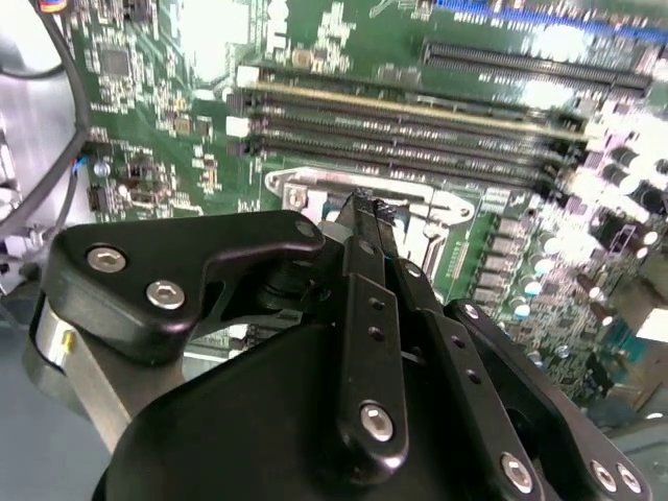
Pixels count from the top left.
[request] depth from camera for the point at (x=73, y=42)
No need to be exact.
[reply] Around 179 mm.
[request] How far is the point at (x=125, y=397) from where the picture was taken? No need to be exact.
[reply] Close to 64 mm.
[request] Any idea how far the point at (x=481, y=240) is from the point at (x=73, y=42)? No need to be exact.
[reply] I get 210 mm.
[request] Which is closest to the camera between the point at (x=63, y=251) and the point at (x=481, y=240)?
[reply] The point at (x=63, y=251) is nearer.
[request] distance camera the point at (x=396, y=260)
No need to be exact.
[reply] Estimated at 129 mm.
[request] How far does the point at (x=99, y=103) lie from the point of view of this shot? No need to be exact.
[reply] Somewhere near 192 mm.
